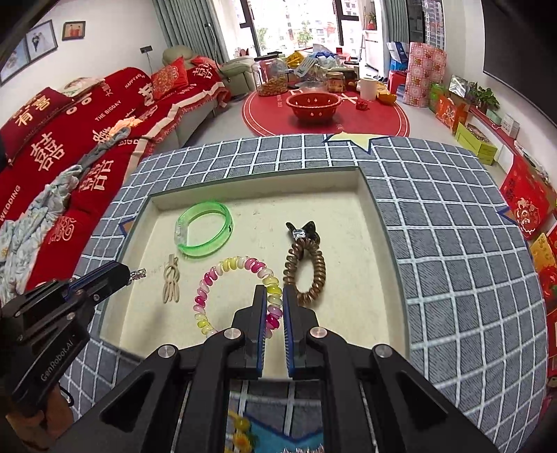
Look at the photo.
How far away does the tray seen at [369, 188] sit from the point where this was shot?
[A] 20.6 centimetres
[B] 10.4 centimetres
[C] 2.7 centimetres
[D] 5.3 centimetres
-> A
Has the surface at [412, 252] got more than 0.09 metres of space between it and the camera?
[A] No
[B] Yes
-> B
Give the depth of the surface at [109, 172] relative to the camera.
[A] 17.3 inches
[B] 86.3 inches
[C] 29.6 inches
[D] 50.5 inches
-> C
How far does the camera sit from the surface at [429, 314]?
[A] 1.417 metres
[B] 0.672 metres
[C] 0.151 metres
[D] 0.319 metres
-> C
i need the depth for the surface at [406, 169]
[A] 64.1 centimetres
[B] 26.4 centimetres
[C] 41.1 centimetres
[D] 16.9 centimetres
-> B
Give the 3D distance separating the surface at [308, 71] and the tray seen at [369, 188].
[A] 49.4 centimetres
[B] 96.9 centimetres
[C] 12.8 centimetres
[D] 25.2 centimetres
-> B
